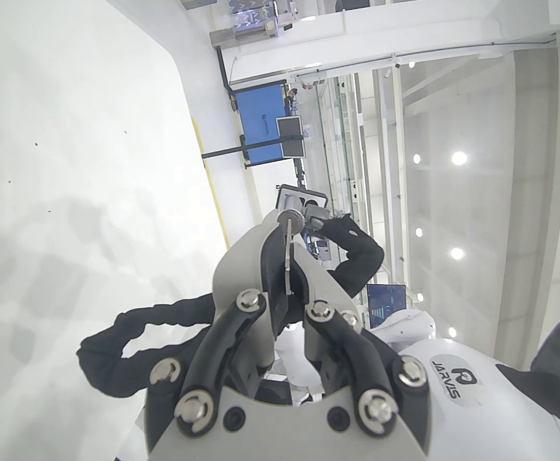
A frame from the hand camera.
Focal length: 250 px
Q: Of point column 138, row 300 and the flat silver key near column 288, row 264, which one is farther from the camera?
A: Point column 138, row 300
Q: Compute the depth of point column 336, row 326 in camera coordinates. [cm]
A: 8.2 centimetres
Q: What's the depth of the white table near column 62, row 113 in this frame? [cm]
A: 29.6 centimetres
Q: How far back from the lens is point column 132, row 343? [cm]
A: 33.3 centimetres
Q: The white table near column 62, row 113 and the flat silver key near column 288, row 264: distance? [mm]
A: 356 millimetres
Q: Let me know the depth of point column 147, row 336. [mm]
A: 368 millimetres
